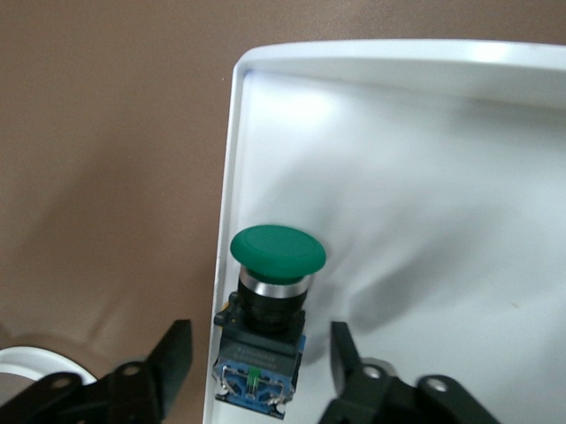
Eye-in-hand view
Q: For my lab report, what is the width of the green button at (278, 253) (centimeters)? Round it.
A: 4 cm.
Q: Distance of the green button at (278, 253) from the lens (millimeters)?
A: 155 mm.
